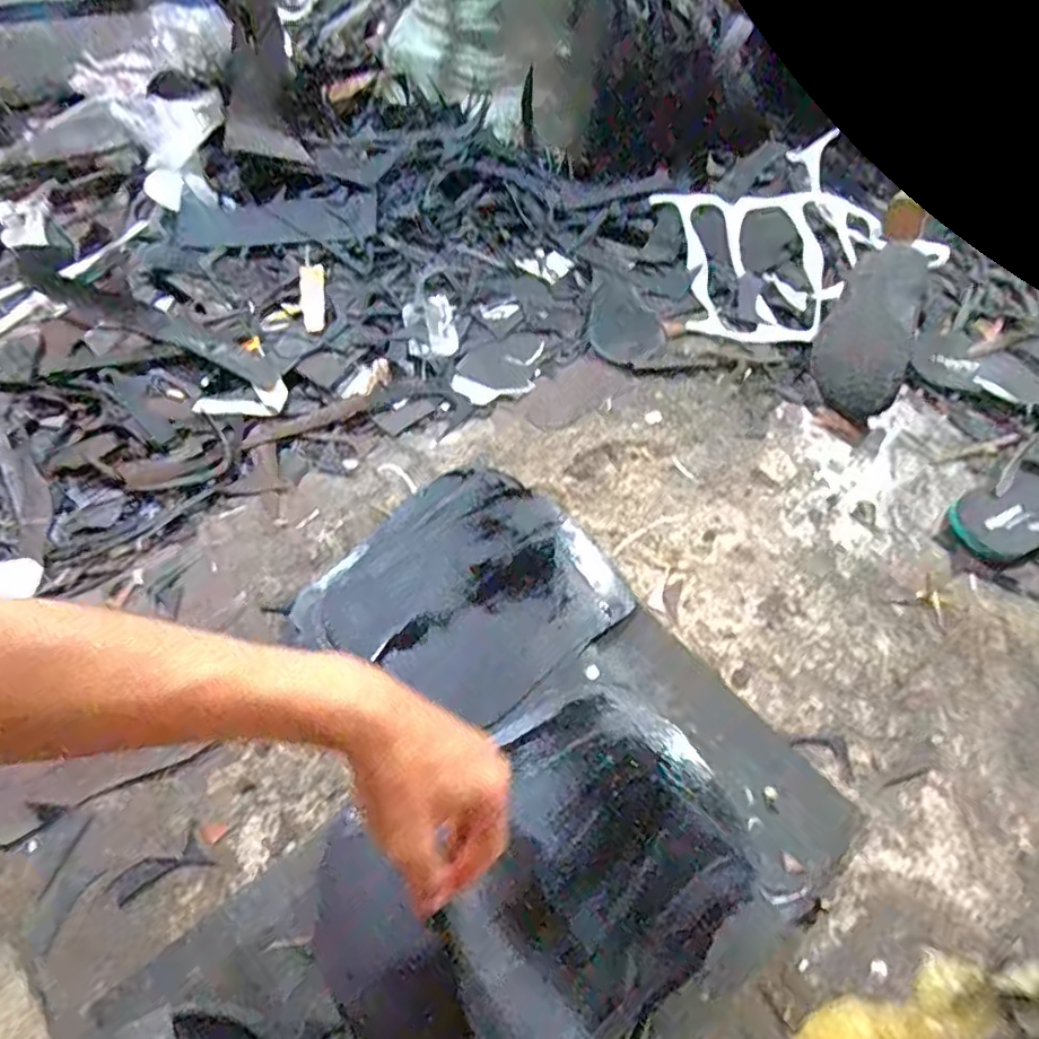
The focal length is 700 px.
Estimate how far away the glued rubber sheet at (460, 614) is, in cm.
65.5
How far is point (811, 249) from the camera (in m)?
0.919
